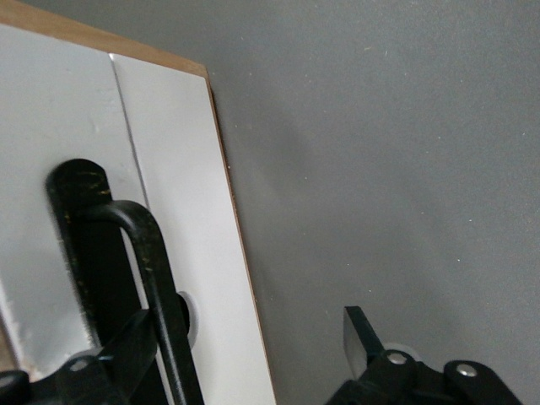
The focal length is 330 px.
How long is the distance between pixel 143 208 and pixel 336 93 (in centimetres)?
17.6

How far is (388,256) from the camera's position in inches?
10.47

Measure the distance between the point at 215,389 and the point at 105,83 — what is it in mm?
209

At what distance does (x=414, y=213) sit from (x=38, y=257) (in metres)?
0.24

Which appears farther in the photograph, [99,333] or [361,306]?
[361,306]

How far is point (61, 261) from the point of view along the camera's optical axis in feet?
0.45

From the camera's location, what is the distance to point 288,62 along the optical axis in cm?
25.7

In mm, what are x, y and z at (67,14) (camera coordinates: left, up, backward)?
(197, 184, -311)

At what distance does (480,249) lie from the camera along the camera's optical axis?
0.796 ft

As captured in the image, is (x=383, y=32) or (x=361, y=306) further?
(x=361, y=306)

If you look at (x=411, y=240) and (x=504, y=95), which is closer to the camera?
(x=504, y=95)

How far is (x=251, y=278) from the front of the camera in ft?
1.02

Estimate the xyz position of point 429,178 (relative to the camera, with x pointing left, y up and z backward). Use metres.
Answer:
(-0.117, 0.021, -0.243)

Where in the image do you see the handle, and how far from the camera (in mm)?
(156, 270), 132 mm

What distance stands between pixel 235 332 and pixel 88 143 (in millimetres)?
182

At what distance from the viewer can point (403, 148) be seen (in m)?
0.24

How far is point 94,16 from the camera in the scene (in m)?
0.30

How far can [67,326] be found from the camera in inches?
5.39
